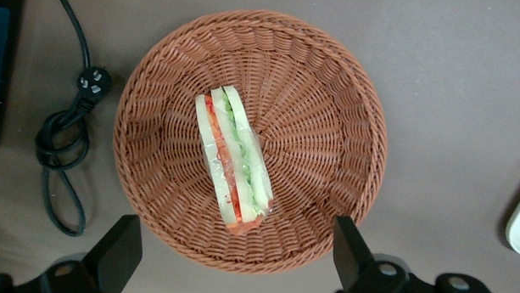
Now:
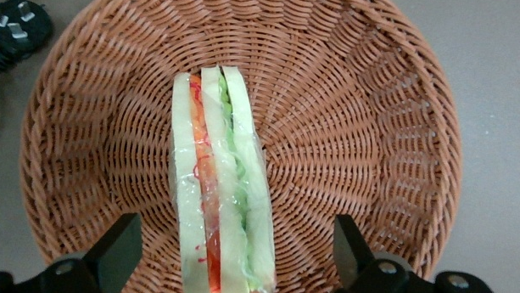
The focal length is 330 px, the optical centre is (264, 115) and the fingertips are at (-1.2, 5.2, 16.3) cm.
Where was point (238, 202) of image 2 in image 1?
[244, 169]
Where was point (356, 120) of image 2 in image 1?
[319, 103]
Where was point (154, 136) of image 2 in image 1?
[190, 136]
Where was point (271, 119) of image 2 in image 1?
[261, 113]
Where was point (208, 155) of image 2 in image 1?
[223, 145]
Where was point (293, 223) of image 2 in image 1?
[290, 177]
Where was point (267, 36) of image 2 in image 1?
[249, 59]
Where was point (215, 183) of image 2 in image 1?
[229, 161]
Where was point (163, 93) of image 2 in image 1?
[190, 109]
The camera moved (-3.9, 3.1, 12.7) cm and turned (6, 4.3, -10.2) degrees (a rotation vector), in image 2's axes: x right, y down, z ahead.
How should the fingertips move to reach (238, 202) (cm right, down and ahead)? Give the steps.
In image 1: (244, 169)
Lens distortion: small
Without the rotation = (244, 169) rotated by (-6, -4.3, 10.2) degrees = (206, 199)
Disparity in x = 206 - 238 = -32 px
Pixels from centre = 206 - 264 = -58 px
Depth = (focal length * move right - pixels from centre * move ahead) / disparity = (330 * (-3.9) - (-58) * 12.7) / (-32) = (-1287 - (-736.6)) / (-32) = -550.4 / (-32) = 17.2 cm
Right of the camera = (x - centre x) * depth / focal length = (238 - 264) * 17.2 / 330 = -1.4 cm
Down from the camera = (y - centre y) * depth / focal length = (202 - 115) * 17.2 / 330 = 4.5 cm
From the fingertips = (right, down, depth) - fingertips = (-1.4, 4.5, 17.2) - (-1.2, 5.2, 16.3) = (-0.2, -0.7, 0.9) cm
Between the fingers? maybe
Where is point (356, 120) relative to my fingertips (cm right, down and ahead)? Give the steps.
In image 1: (319, 103)
Lens distortion: small
Without the rotation = (319, 103) rotated by (-6, -4.3, 10.2) degrees = (292, 145)
Disparity in x = 292 - 356 = -64 px
Pixels from centre = 292 - 264 = 28 px
Depth = (focal length * move right - pixels from centre * move ahead) / disparity = (330 * (-3.9) - 28 * 12.7) / (-64) = (-1287 - 355.6) / (-64) = -1642.6 / (-64) = 25.7 cm
Right of the camera = (x - centre x) * depth / focal length = (356 - 264) * 25.7 / 330 = 7.2 cm
Down from the camera = (y - centre y) * depth / focal length = (120 - 115) * 25.7 / 330 = 0.4 cm
From the fingertips = (right, down, depth) - fingertips = (7.2, 0.4, 25.7) - (-1.2, 5.2, 16.3) = (8.4, -4.8, 9.4) cm
Between the fingers? no
